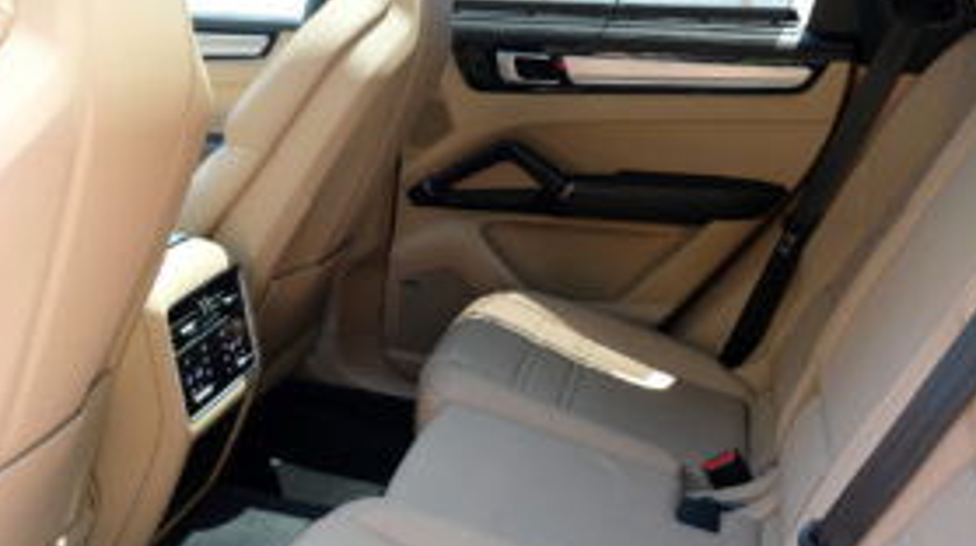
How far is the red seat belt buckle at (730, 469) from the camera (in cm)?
147.7
